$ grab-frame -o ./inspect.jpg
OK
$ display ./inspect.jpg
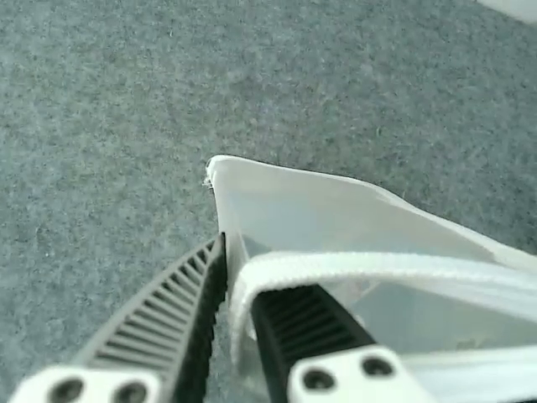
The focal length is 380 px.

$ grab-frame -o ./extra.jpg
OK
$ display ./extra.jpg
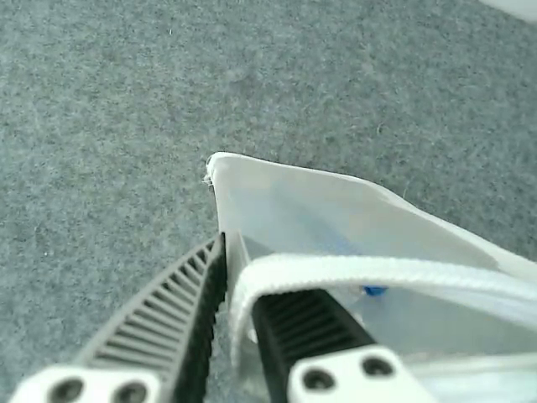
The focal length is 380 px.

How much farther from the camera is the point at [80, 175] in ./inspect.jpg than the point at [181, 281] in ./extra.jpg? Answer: 18.7 cm
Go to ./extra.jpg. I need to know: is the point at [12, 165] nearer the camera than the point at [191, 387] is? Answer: No
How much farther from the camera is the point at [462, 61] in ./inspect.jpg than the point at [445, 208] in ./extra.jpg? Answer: 6.0 cm
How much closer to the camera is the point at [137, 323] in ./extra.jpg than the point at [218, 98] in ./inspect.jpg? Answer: 24.7 cm
